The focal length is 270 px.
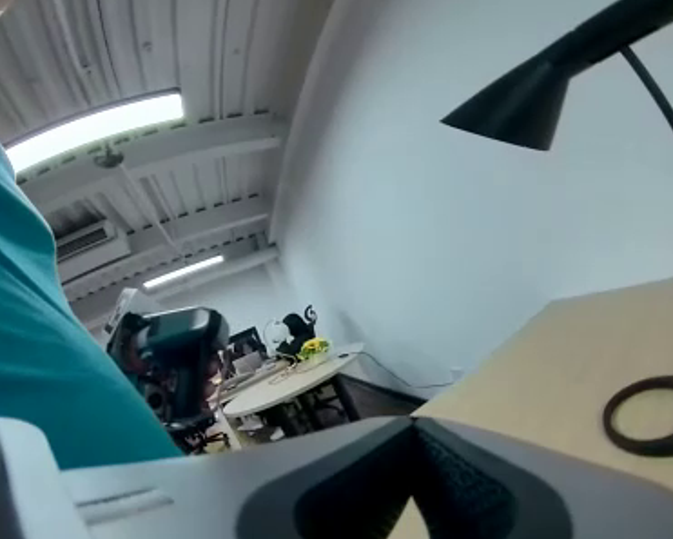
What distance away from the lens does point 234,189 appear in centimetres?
436.8

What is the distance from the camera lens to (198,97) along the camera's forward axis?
2575 mm

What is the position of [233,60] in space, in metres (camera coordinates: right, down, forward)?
(-1.089, -1.942, 2.343)

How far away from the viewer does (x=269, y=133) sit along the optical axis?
327.1 centimetres

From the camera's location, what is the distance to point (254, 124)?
10.620 ft

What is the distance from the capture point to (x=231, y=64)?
237.6 cm

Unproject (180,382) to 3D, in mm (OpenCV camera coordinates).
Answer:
(-164, 109, 266)

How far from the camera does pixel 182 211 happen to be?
4.254 m

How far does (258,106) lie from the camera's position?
3041 mm

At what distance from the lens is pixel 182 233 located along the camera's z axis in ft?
14.954

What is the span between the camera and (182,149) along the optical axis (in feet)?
9.624
